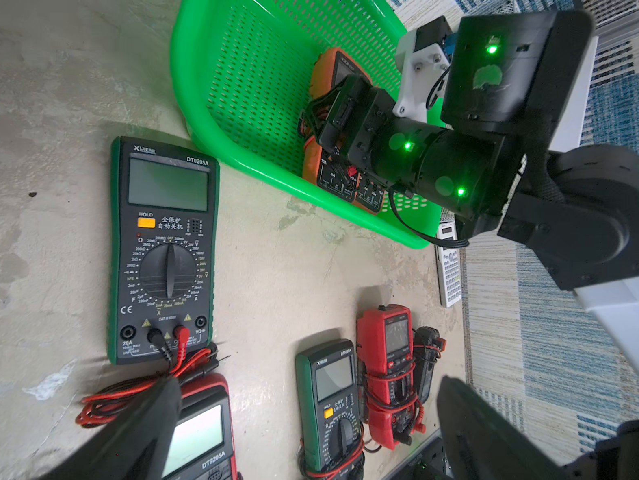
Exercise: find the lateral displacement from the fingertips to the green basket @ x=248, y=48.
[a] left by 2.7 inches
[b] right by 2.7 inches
a
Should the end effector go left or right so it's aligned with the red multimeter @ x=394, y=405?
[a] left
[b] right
b
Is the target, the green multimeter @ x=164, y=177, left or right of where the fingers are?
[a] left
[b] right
a
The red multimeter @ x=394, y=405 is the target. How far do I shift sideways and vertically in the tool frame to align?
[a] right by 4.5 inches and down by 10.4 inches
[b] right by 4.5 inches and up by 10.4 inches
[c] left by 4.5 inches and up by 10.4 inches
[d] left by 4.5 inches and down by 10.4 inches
a
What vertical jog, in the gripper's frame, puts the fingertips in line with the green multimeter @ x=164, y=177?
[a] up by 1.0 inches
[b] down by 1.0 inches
a
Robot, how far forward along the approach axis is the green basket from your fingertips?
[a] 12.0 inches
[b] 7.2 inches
a
